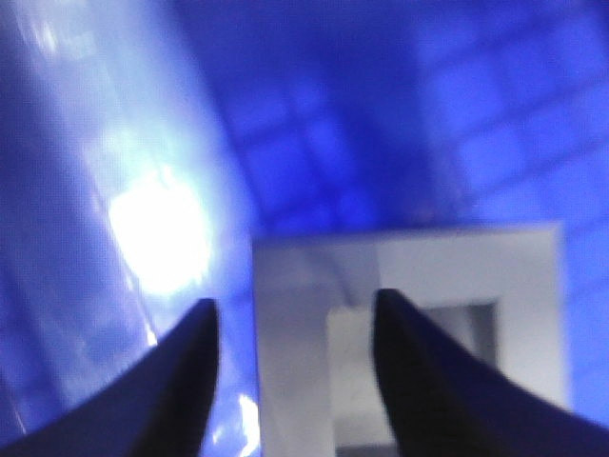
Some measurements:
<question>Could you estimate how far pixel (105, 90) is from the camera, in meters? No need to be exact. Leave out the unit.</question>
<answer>0.19</answer>
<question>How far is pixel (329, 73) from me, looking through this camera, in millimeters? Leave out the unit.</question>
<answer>200</answer>
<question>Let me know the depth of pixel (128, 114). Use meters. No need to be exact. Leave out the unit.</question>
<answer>0.19</answer>
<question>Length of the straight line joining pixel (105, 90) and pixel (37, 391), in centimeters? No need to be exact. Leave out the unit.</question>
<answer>13</answer>
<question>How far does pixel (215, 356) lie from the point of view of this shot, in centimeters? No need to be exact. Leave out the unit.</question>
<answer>11</answer>
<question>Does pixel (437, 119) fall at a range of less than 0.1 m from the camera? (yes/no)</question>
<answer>no</answer>
